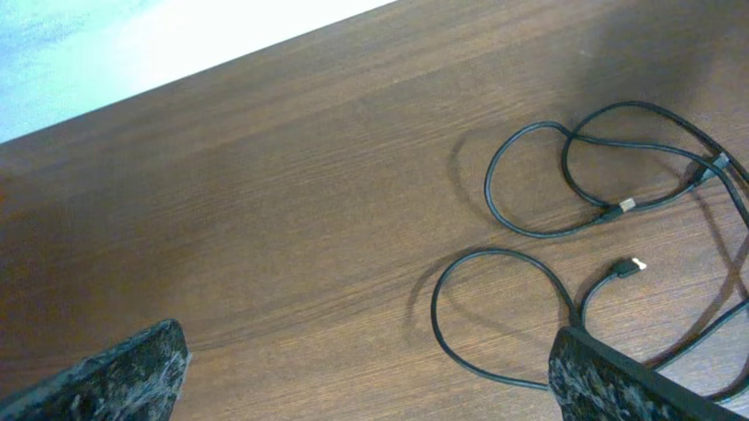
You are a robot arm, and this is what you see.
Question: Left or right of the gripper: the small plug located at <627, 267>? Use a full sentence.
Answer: Relative to my fingers, the small plug located at <627, 267> is on my right.

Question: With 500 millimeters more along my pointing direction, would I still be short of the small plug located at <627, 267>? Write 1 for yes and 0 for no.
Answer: 0

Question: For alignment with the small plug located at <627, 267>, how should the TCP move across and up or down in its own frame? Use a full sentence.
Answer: The sideways and vertical offset from the gripper's axis to the small plug located at <627, 267> is 250 millimeters right and 142 millimeters down.

